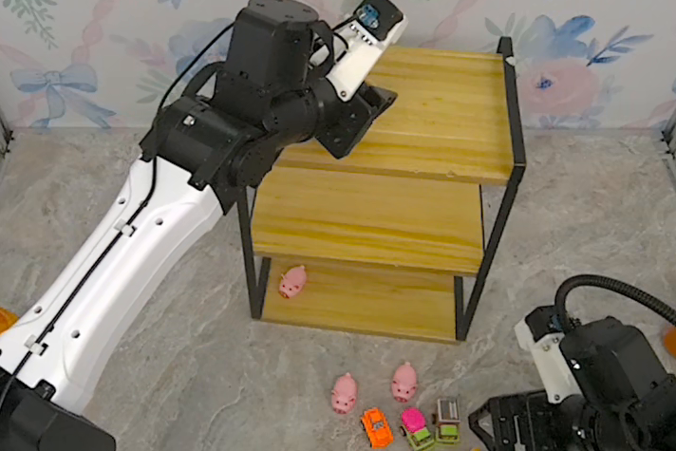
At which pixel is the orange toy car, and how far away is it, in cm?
(378, 433), 87.7 cm
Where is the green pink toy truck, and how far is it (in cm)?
(412, 421), 87.8 cm
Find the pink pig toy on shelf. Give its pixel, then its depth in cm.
(290, 285), 99.7 cm
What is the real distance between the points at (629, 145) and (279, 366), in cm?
71.6
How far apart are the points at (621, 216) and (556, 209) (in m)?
0.099
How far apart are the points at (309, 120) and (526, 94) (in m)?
0.709
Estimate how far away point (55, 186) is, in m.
1.154
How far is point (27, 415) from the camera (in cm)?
43.8
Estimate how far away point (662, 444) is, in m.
0.544
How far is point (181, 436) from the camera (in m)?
0.899
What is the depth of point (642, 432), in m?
0.584
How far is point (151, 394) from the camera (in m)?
0.932
